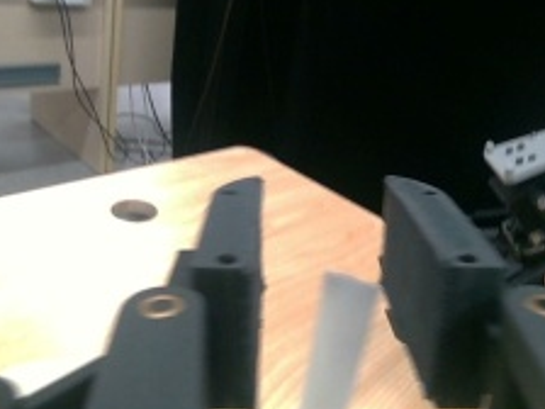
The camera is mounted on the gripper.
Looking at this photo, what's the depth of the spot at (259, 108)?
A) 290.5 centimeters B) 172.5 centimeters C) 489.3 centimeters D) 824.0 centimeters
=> B)
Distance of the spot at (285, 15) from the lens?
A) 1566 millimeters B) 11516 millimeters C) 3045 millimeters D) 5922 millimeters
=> A)
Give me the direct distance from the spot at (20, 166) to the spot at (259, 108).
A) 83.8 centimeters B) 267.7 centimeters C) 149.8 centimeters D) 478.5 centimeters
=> A)
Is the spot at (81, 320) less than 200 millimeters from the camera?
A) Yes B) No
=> B)
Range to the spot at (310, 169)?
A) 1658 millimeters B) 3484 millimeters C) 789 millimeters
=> A)
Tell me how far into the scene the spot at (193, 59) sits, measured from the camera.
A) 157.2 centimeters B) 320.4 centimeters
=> A)
